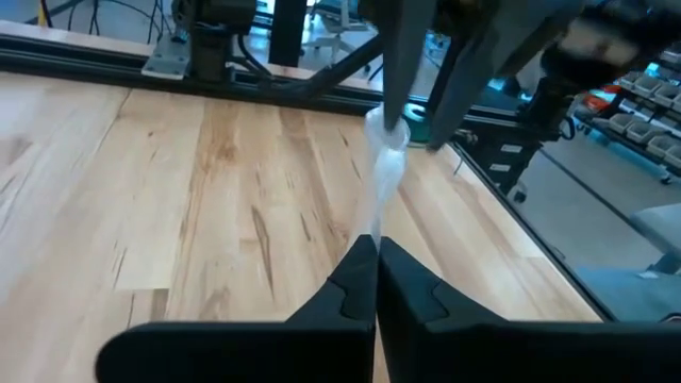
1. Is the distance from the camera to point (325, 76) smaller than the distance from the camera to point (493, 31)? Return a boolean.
false
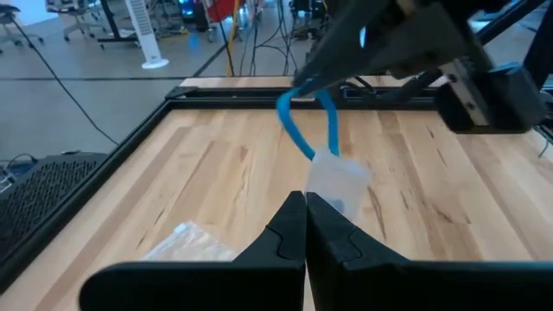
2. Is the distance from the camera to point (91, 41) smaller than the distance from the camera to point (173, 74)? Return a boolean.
false
